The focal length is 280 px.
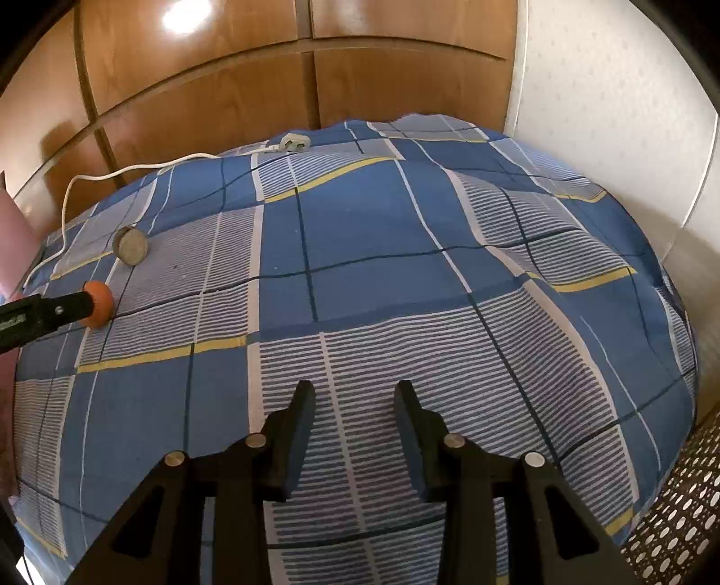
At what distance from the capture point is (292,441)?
0.078m

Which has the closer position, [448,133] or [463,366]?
[463,366]

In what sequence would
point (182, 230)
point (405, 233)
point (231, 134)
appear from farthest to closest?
point (231, 134), point (182, 230), point (405, 233)

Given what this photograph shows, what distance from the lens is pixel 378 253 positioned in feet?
0.624

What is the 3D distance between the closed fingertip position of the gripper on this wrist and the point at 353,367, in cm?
1.3

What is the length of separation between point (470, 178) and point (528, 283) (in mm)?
109

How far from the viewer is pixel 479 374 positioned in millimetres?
132

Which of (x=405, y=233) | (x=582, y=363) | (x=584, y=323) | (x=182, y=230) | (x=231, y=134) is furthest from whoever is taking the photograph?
(x=231, y=134)

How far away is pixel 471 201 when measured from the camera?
199mm

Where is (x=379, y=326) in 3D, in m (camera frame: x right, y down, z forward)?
(0.014, 0.007, 0.153)

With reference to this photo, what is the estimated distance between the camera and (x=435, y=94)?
365 millimetres

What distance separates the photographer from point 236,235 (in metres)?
0.213

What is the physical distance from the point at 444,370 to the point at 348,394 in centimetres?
5.0

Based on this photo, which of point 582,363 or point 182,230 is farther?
point 182,230

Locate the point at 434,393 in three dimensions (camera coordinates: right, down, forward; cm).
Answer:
(3.9, 3.8, 12.7)

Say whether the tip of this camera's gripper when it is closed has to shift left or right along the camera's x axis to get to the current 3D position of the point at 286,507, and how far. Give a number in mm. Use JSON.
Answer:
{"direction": "left", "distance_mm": 30}

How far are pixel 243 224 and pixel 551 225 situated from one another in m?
0.261

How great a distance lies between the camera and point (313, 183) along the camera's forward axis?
23.7cm

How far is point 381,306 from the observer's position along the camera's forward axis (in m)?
0.161

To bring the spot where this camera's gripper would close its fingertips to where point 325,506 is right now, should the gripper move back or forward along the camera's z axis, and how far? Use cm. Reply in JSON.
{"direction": "back", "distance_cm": 3.5}

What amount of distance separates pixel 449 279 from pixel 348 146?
0.843 ft

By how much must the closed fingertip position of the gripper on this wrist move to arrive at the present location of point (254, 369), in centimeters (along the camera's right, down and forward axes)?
(-5.4, -0.7, 0.8)

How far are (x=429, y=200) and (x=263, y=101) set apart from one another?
0.342m

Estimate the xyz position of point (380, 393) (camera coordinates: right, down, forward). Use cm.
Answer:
(1.3, 3.8, 12.8)

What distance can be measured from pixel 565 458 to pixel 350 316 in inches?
5.51

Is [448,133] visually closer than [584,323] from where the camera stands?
No

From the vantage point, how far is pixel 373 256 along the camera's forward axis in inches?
7.40
